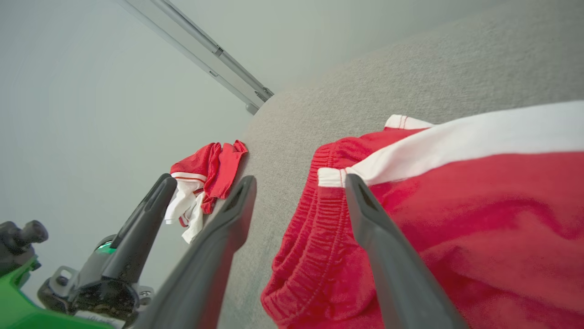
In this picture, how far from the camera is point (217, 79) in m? About 1.015 m
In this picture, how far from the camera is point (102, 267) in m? About 0.217 m
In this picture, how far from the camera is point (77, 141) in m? About 0.770 m
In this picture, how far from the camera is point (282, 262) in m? About 0.143 m
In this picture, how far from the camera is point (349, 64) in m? About 0.328 m
